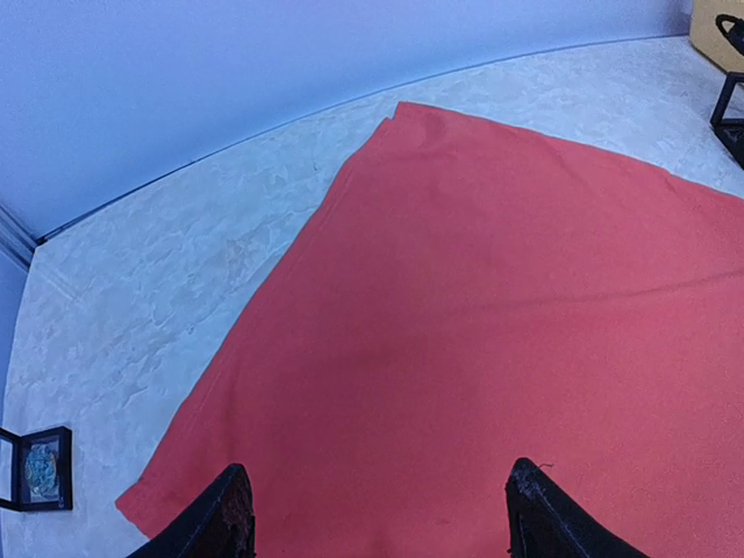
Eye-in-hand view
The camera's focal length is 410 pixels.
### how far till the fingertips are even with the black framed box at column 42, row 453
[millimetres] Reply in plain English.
The along-axis distance from the fingertips to the black framed box at column 42, row 453 works out to 89 millimetres.

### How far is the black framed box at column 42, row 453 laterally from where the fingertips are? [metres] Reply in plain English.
The lateral move that lines the hand up with the black framed box at column 42, row 453 is 0.270 metres left.

